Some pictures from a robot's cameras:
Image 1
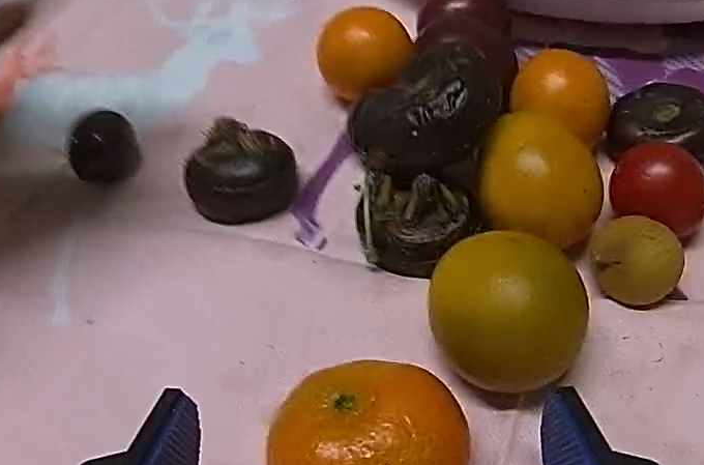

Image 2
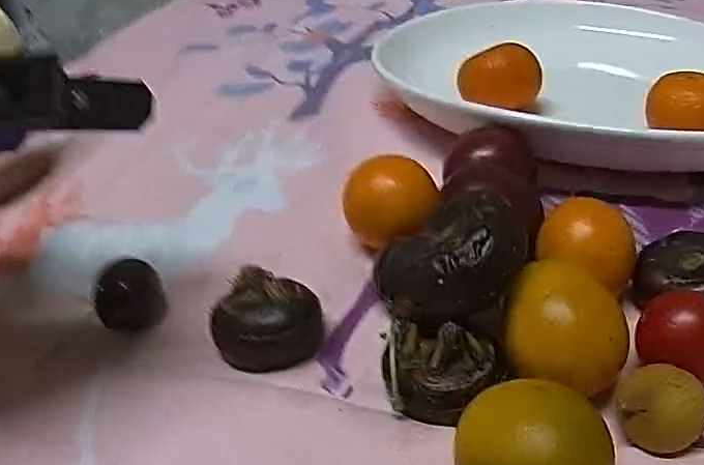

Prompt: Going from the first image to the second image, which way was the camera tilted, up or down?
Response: up

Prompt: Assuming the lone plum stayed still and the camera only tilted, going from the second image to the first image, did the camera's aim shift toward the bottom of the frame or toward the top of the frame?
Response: toward the bottom of the frame

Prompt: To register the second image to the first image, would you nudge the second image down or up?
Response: up

